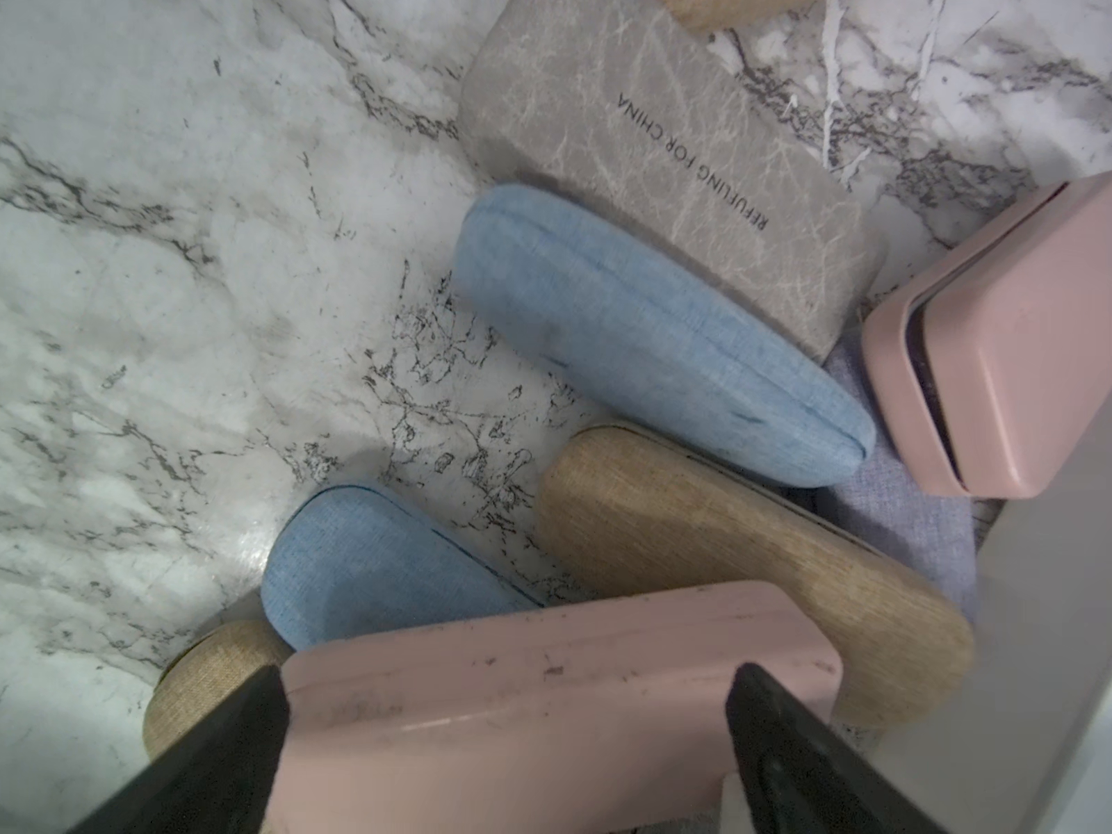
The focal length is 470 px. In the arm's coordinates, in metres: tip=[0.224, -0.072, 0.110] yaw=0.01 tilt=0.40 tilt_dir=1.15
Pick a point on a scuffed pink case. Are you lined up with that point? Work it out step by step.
Scuffed pink case: pixel (538, 729)
Where the gripper would land: (459, 545)
Offset right in the image ≈ 0.013 m
Offset up in the image ≈ -0.020 m
Image right, in the arm's axes = (cos(yaw), sin(yaw)) = (cos(0.01), sin(0.01)) = (1.000, 0.010)
Image up, in the arm's axes = (-sin(yaw), cos(yaw)) = (-0.010, 1.000)
Move = offset right × image right + offset up × image up = 0.013 × (1.000, 0.010) + (-0.020) × (-0.010, 1.000) = (0.013, -0.020) m
Goal = tip + move = (0.224, -0.072) + (0.013, -0.020) = (0.237, -0.092) m
Distance to move = √(0.013² + (-0.020)²) = 0.024 m
Lined up (within 0.02 m)? 0.024 ≥ 0.02, so no
